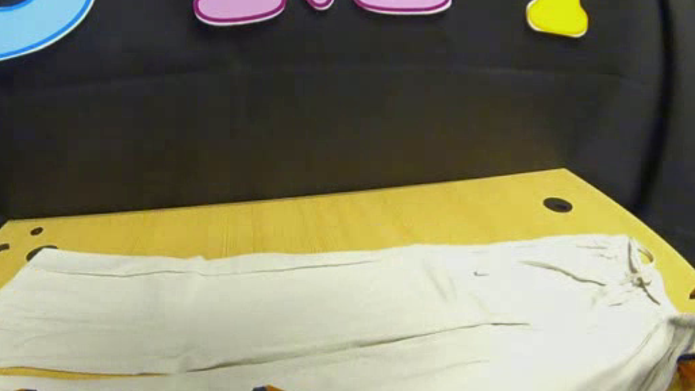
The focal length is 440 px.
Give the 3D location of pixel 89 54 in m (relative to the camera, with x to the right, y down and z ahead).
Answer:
(-0.313, -0.215, 0.458)

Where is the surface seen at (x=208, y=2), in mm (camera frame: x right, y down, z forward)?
(-147, -273, 470)

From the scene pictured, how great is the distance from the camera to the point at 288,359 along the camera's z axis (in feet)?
1.25

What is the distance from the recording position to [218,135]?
59.6 cm

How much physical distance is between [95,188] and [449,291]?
551 millimetres

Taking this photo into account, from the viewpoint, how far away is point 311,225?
651mm

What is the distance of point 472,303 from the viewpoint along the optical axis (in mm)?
470

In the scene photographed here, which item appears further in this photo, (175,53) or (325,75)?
(325,75)

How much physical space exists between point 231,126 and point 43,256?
1.187 ft

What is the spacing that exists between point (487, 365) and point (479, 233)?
0.898 feet

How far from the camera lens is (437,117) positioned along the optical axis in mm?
671

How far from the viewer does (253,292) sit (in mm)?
475

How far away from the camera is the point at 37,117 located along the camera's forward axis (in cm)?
48.6

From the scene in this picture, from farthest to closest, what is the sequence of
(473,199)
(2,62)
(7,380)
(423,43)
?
(473,199), (423,43), (2,62), (7,380)

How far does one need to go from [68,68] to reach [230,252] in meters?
0.36

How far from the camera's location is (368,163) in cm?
69.2

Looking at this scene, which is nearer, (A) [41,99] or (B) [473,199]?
(A) [41,99]

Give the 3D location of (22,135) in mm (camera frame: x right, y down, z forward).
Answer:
(-466, -107, 497)

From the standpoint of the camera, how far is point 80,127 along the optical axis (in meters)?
0.52

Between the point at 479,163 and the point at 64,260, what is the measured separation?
0.70m

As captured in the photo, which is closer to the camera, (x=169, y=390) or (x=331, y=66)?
(x=169, y=390)

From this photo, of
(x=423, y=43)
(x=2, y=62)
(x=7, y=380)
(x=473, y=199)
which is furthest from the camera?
(x=473, y=199)

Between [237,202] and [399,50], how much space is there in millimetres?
370
